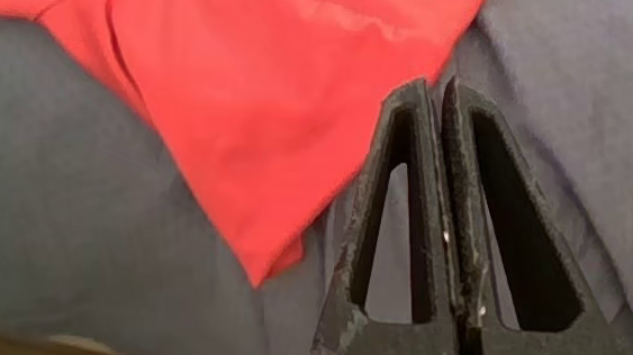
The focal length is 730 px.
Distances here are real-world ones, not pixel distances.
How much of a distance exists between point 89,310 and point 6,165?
0.273ft

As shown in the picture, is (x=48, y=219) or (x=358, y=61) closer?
(x=358, y=61)

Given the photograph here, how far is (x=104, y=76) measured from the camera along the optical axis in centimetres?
30.0

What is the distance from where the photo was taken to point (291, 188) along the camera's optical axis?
0.914ft

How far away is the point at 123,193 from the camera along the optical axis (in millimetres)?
314

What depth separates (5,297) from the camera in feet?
1.22

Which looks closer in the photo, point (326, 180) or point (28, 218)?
point (326, 180)

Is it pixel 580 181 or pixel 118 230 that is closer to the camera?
pixel 580 181

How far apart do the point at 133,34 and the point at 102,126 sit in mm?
40

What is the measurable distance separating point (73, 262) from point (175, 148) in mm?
95

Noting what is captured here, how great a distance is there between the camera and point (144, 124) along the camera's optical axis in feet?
0.98

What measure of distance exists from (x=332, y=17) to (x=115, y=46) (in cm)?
9.1

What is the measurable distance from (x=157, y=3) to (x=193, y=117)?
0.179ft

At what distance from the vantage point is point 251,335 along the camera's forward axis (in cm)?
32.8

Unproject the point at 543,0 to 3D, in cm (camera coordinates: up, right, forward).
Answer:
(7.7, 9.8, 30.2)

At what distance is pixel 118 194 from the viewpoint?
1.033ft

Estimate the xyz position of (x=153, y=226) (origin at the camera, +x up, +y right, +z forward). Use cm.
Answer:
(-2.0, -6.9, 31.7)

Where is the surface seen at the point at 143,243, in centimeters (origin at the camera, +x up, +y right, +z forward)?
(-2.8, -7.5, 32.4)

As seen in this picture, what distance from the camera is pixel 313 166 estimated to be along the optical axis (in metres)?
0.28

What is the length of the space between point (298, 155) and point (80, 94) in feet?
0.32

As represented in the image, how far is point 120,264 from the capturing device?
335 millimetres
